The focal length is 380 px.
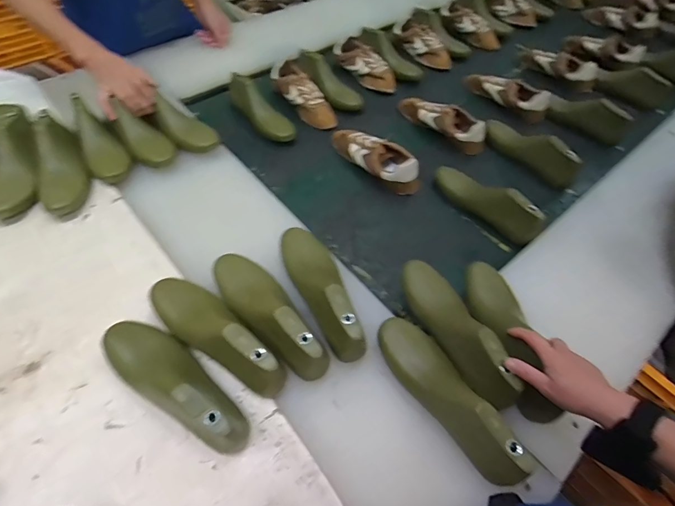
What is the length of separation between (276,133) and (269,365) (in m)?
0.584

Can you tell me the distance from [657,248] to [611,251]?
3.13 inches

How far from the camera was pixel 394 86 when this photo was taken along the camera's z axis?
1.079m

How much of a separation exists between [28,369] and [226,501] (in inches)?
13.79

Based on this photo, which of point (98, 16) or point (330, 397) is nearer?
point (330, 397)

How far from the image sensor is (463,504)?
0.480 metres

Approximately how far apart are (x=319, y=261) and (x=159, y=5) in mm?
898

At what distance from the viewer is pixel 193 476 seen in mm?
478

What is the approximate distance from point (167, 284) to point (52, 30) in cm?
59.2

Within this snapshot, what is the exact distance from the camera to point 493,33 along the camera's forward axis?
1279mm

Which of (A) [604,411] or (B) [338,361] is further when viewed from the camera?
(B) [338,361]

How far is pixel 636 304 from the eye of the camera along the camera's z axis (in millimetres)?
728

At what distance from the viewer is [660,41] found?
155.9 centimetres

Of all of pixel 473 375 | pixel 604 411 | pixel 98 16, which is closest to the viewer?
pixel 604 411

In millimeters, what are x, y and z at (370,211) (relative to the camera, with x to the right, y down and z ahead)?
(69, -89, 797)

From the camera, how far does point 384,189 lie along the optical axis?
2.690 ft

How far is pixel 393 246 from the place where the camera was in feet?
2.477

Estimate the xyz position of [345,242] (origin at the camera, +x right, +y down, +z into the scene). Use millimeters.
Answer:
(17, -23, 772)

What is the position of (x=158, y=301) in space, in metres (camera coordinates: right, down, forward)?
(-0.269, 0.073, 0.570)

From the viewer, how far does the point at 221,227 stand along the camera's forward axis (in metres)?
0.679

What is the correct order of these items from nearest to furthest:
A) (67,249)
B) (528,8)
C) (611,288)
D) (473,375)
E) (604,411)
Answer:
(604,411), (473,375), (67,249), (611,288), (528,8)

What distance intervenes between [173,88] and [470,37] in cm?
110.3

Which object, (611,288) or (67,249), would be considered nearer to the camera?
(67,249)
